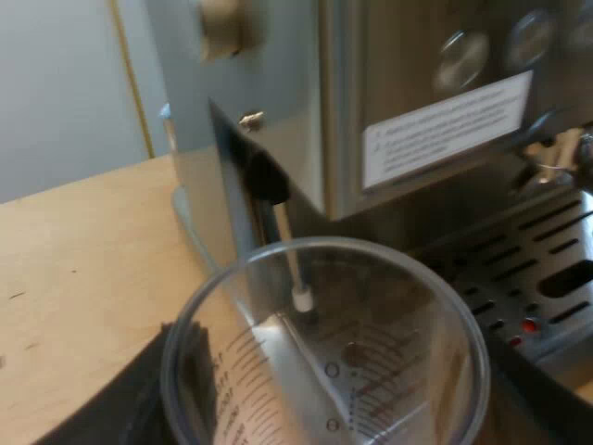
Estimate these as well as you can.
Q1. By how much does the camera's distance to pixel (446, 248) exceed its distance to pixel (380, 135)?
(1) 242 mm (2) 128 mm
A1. 1

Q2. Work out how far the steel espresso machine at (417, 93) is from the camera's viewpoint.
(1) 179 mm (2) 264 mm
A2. 1

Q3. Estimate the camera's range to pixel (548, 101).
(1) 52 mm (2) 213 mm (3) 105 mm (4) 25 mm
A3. 2

